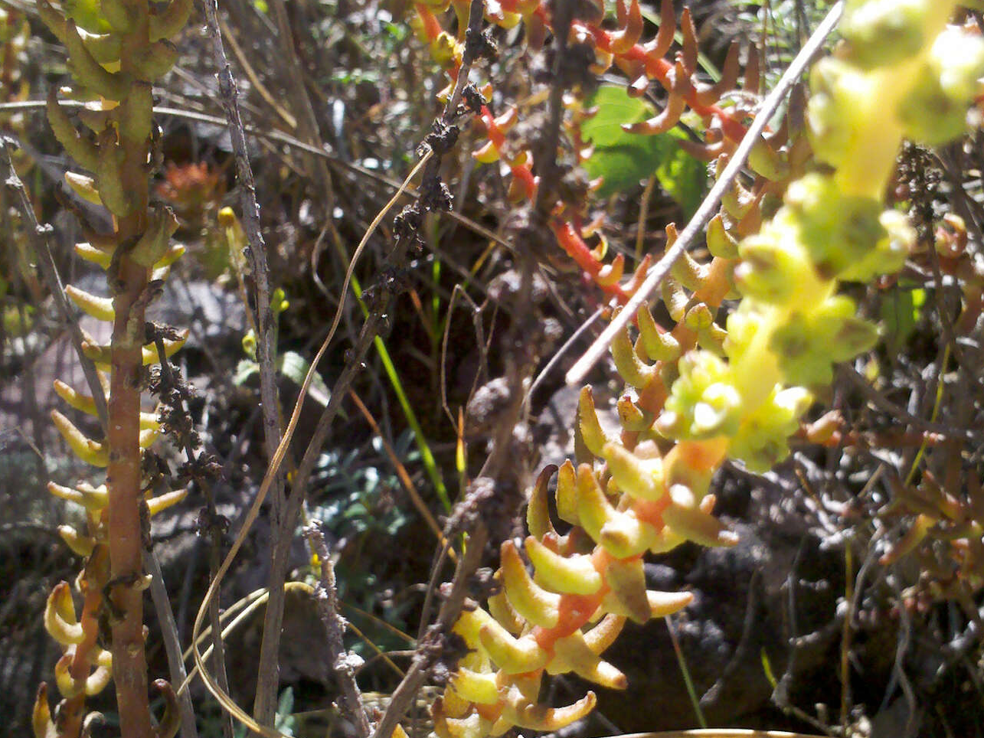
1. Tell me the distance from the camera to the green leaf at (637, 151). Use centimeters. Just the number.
26.0
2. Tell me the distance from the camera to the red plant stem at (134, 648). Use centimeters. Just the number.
15.9
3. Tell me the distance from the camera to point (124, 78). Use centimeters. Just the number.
14.5
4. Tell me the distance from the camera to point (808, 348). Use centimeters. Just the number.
10.6
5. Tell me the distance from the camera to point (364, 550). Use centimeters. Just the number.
26.3
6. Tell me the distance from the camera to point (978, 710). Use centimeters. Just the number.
23.3
